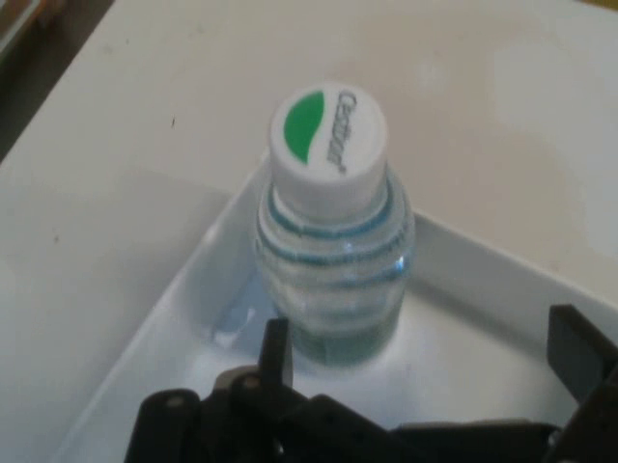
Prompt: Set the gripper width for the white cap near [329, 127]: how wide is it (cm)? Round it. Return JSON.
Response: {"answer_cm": 3}

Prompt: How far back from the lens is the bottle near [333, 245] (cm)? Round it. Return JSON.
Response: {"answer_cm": 19}

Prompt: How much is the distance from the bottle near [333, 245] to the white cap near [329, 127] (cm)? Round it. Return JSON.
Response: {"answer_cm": 4}

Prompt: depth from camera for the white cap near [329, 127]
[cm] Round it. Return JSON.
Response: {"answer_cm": 17}

